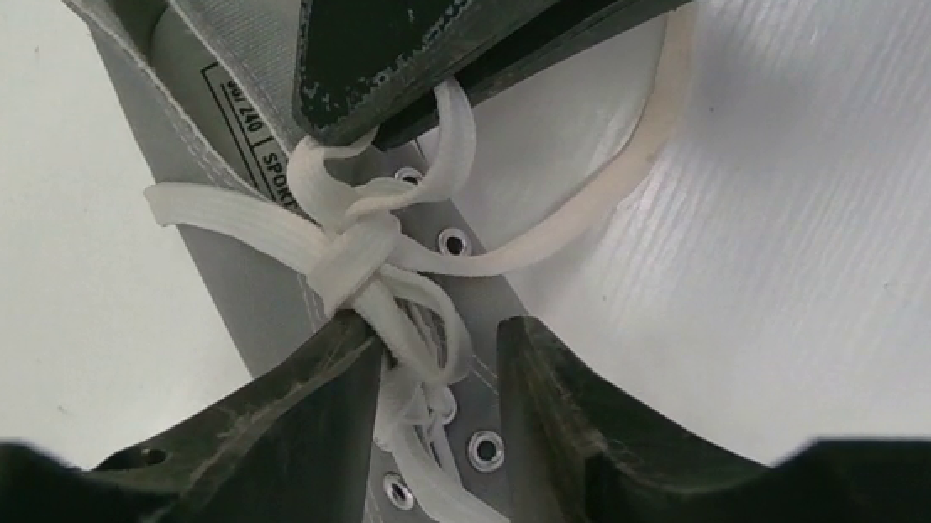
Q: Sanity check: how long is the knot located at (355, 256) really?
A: 0.022 metres
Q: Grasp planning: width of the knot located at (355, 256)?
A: 0.012 metres
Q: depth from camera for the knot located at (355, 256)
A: 0.142 metres
